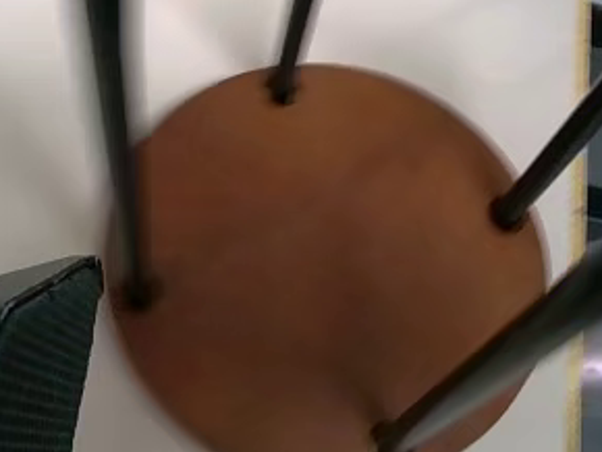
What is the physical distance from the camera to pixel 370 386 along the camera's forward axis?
0.600 ft

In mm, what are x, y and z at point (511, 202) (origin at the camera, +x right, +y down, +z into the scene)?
(50, -6, 195)

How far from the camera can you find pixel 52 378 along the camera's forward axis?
86mm

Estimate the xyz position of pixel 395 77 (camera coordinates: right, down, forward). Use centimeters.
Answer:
(2.6, -4.2, 23.0)

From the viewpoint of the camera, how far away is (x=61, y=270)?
0.093 metres

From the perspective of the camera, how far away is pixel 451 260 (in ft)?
0.658

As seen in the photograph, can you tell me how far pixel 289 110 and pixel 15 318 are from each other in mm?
144

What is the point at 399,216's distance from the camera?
20.4cm

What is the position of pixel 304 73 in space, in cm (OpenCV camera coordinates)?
(0.1, -4.1, 21.8)

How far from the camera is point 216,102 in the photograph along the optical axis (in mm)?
210

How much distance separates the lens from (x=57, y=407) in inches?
3.47

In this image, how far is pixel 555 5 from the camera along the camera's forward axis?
0.813ft

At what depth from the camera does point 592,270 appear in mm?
76

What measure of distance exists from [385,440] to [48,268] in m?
0.095
